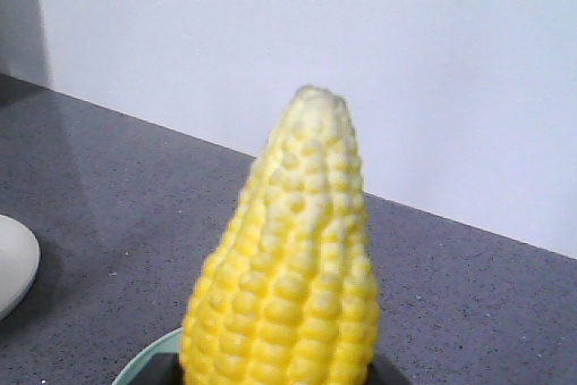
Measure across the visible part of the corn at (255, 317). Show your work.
Physical span ≈ 3.6 cm
Edge pixels: (187, 310), (376, 330)
Span in the image = sqrt((376 - 187)^2 + (330 - 310)^2) = 190 px
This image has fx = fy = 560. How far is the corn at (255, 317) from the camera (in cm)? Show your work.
Distance = focal length * physical span / span in the image = 560 * 3.6 / 190 = 10.6 cm
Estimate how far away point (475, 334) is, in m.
0.48
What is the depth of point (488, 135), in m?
0.55
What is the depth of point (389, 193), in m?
0.64
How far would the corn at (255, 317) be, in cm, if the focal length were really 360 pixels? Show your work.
Distance = focal length * physical span / span in the image = 360 * 3.6 / 190 = 6.8 cm
